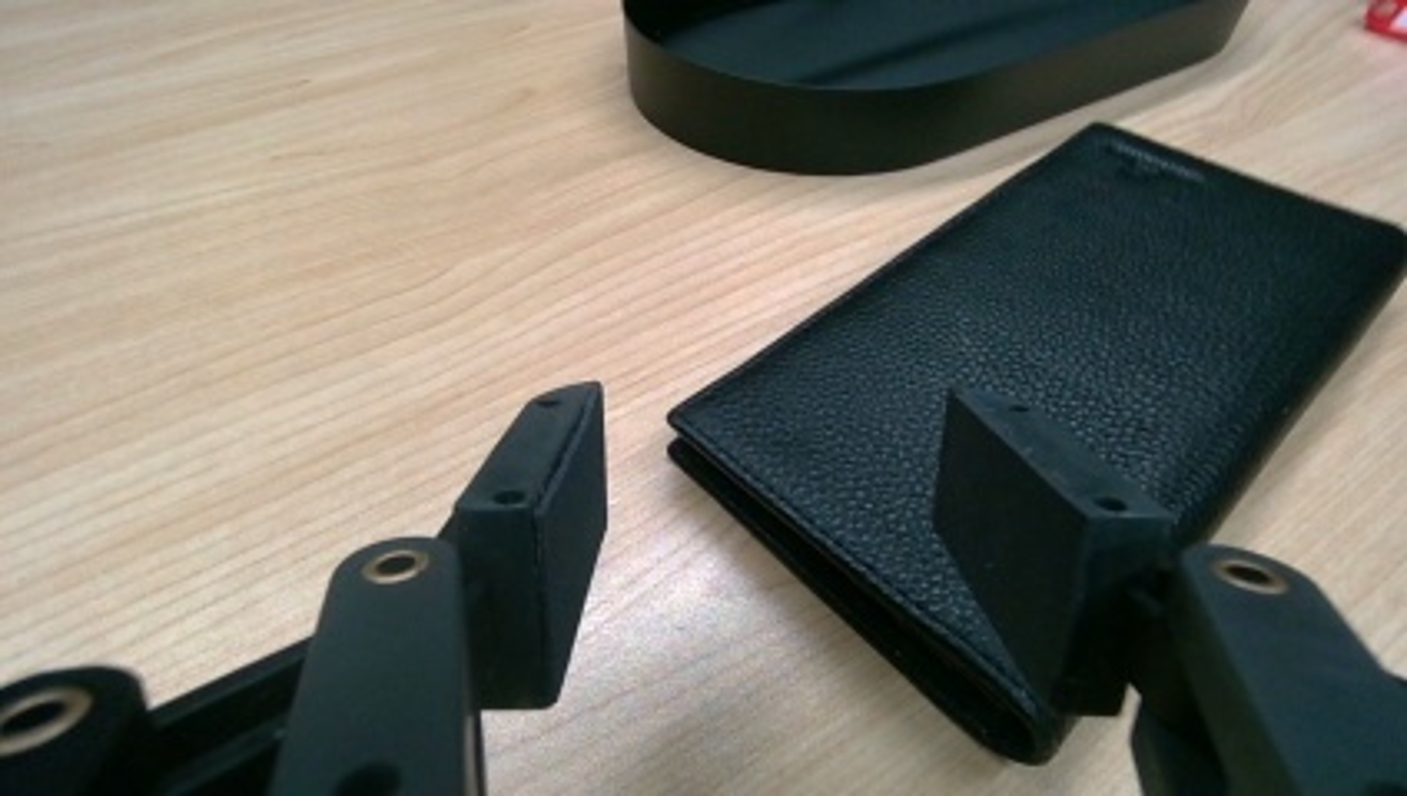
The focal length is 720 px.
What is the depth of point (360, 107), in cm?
27.8
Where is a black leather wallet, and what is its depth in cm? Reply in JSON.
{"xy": [1146, 293], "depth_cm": 18.4}
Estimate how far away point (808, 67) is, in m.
0.30
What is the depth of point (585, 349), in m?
0.19
